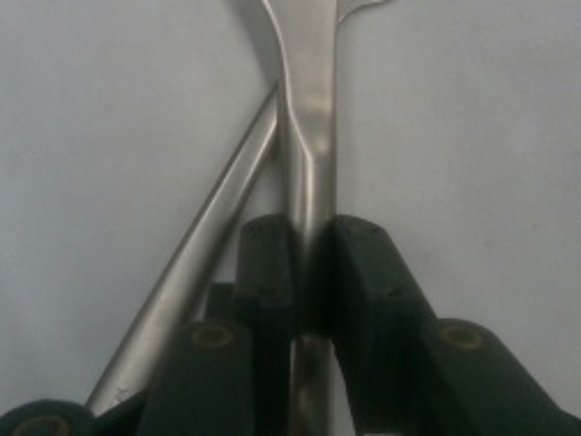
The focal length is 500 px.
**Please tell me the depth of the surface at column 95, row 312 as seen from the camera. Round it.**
11 centimetres from the camera.

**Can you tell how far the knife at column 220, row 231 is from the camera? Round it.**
That's 11 centimetres.

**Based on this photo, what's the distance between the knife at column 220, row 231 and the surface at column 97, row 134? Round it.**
roughly 3 centimetres

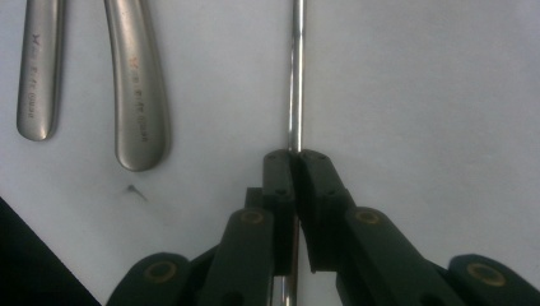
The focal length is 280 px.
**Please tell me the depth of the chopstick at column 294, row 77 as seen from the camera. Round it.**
10 centimetres from the camera.

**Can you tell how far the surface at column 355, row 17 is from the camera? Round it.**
That's 10 centimetres.

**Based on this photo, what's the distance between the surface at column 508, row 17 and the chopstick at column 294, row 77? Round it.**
roughly 8 centimetres

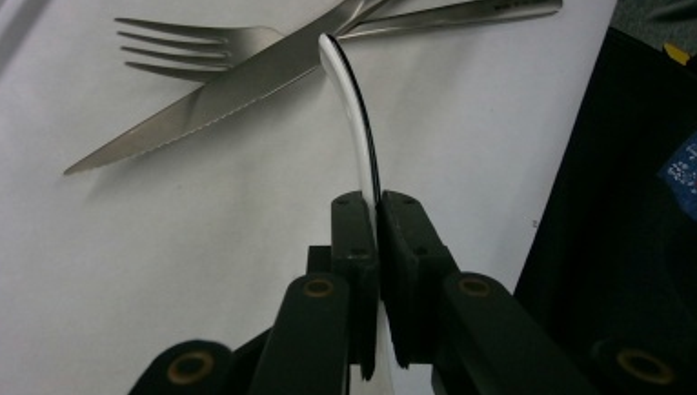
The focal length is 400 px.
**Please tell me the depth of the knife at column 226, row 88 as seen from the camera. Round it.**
15 centimetres from the camera.

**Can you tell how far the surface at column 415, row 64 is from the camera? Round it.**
That's 17 centimetres.

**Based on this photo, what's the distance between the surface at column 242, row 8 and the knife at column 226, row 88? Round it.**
roughly 4 centimetres

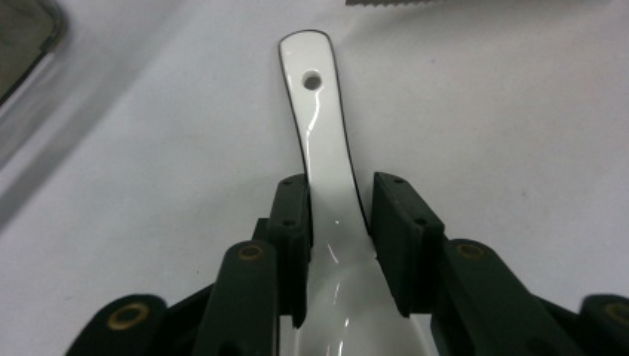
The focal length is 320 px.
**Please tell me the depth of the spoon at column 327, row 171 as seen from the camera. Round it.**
9 centimetres from the camera.

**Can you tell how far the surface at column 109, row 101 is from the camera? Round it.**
That's 11 centimetres.

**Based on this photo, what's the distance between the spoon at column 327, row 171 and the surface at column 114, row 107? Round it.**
roughly 8 centimetres

